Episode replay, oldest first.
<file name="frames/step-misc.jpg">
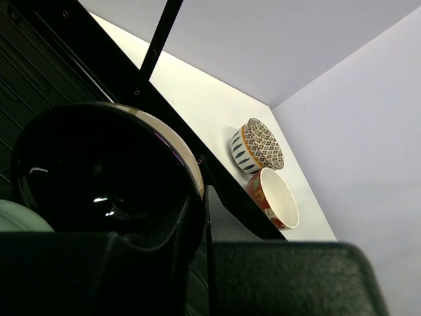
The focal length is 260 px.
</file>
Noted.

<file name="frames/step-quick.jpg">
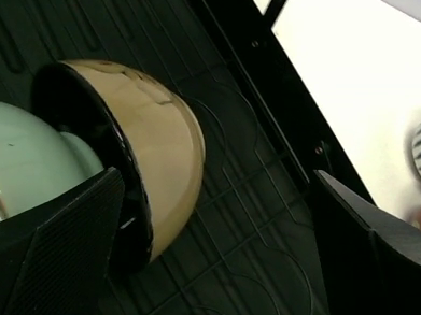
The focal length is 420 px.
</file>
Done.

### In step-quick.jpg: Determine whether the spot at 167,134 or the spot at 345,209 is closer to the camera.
The spot at 345,209.

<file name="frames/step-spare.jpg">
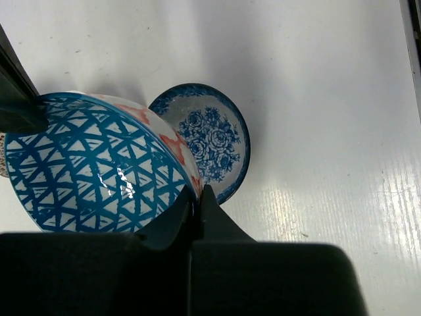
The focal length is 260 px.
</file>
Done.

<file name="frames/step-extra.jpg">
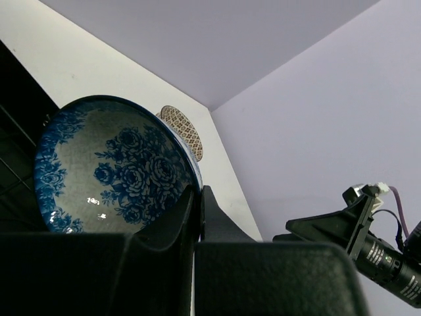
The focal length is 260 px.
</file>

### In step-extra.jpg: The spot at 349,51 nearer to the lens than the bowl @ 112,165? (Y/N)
N.

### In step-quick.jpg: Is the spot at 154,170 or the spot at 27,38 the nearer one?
The spot at 154,170.

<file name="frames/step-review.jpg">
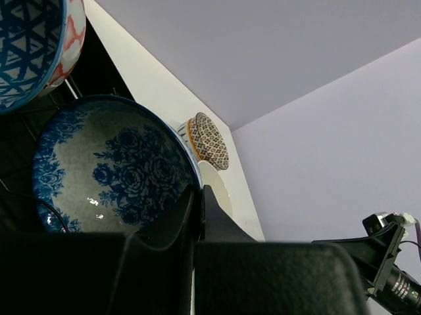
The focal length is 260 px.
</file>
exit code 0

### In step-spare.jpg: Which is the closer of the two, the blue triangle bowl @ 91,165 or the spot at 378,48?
The blue triangle bowl @ 91,165.

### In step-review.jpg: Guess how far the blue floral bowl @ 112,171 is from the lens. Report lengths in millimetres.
Around 179 mm.

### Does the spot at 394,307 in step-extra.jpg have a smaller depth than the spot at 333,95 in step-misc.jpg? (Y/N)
Y.

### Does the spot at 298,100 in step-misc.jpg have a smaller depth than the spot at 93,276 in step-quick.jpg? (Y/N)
N.

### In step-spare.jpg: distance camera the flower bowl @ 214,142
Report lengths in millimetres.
Around 278 mm.

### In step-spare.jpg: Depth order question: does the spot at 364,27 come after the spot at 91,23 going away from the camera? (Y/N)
N.

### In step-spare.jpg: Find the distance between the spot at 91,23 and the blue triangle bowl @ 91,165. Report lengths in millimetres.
Around 271 mm.

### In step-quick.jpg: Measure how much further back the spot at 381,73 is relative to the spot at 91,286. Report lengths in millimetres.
Around 417 mm.

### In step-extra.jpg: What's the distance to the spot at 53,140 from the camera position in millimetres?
Around 159 mm.

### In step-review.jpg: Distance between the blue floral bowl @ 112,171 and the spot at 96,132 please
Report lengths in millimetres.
Around 30 mm.

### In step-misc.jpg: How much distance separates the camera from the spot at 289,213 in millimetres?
Around 485 mm.

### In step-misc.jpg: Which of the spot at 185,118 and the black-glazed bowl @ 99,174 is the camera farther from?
The spot at 185,118.

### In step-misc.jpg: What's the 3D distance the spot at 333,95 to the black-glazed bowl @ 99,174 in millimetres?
Around 846 mm.

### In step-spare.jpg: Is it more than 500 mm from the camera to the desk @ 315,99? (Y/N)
N.

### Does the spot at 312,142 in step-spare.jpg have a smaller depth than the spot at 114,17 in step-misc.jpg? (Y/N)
Y.

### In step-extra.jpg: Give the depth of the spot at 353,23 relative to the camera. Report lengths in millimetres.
Around 753 mm.

